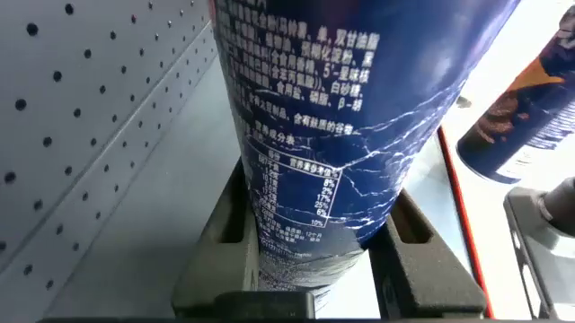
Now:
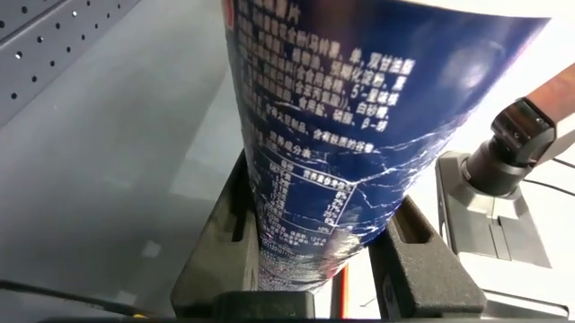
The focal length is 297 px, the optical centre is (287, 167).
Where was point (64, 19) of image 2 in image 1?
[169, 83]
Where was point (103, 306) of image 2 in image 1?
out of view
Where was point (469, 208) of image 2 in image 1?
[555, 252]
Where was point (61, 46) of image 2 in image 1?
[166, 107]
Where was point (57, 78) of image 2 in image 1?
[162, 139]
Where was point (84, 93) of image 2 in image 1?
[191, 155]
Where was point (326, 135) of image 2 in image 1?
moved
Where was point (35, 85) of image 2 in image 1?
[148, 150]
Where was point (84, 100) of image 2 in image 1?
[193, 162]
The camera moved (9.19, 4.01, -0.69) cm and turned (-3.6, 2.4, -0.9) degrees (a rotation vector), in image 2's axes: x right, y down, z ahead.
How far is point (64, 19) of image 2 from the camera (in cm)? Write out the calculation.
Match in image 1: (169, 83)
Lens distortion: small
Corrected for the turn = (169, 83) rotated by (3.6, -2.4, 0.9) degrees = (153, 59)
Disparity in x = 153 - 64 = 89 px
Pixels from centre = 153 - 287 = -134 px
Depth = (focal length · move right - pixels from centre · move ahead) / disparity = (297 · 9.19 - (-134) · (-0.69)) / 89 = (2729.43 - 92.46) / 89 = 2636.97 / 89 = 29.6 cm
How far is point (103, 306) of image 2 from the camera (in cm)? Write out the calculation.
Match in image 1: out of view, so can't triangulate
Depth ≈ 18.0 cm
